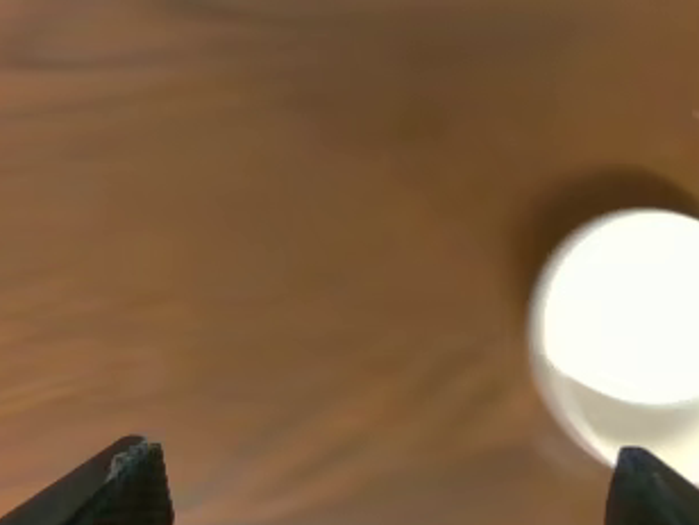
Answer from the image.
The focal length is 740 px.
camera range to the surface at (248,487): 14 inches.
the surface at (191,12) depth: 15 inches.
camera-to-surface at (516,26) distance: 16 inches.
depth at the surface at (187,414): 14 inches.
camera depth of the surface at (98,214): 14 inches.
the surface at (76,210) z distance from camera: 14 inches.
distance camera to the surface at (559,407): 14 inches.
